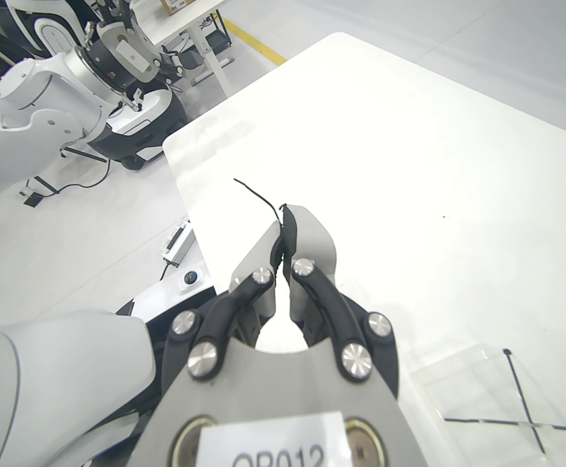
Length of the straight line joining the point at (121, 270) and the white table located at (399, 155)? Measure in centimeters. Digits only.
170.9

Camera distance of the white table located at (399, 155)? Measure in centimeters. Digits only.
33.8

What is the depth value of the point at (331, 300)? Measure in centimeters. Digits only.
7.3

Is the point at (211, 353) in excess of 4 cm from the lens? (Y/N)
Y

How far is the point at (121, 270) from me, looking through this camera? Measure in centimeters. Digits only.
138.0

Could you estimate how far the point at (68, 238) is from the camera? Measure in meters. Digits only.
1.660

